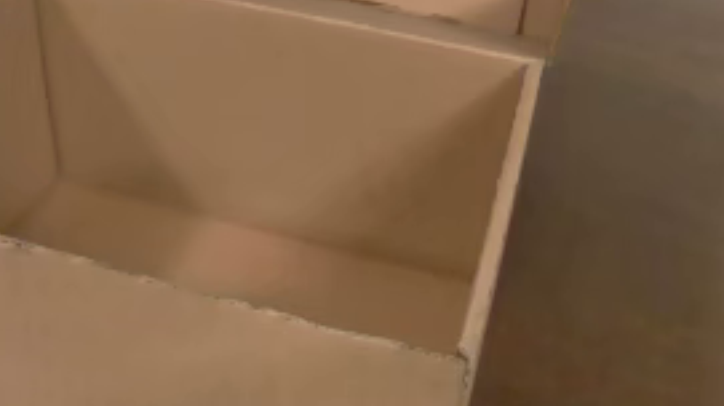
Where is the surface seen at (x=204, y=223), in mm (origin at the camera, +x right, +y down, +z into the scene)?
(-65, 8, 358)

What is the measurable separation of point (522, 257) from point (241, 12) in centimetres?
15.0

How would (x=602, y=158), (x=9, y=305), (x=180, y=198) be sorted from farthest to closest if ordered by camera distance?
(x=602, y=158) > (x=180, y=198) > (x=9, y=305)

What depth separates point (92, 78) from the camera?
0.34m

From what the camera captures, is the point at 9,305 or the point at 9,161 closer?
the point at 9,305

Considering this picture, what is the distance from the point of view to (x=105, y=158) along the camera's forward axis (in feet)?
1.17

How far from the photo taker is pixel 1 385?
9.16 inches

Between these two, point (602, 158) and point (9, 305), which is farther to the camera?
point (602, 158)

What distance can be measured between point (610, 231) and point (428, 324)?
0.10 meters

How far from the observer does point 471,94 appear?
295 mm

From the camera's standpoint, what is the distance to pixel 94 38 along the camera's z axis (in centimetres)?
32.4

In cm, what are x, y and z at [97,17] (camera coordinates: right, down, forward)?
(-9.9, -7.0, 31.8)

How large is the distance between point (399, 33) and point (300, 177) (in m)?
0.07

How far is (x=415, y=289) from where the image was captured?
336 mm

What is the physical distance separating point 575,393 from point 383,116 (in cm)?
11.6

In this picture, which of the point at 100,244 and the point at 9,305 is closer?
the point at 9,305

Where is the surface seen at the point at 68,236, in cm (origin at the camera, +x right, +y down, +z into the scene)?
(-11.7, 1.3, 34.5)

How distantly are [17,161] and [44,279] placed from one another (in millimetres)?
152

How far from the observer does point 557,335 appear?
1.064ft

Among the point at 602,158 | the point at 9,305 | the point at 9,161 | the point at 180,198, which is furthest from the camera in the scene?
the point at 602,158

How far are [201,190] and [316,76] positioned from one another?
7.9 centimetres

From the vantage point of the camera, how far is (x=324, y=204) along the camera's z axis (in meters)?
0.34

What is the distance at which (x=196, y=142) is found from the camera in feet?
1.11
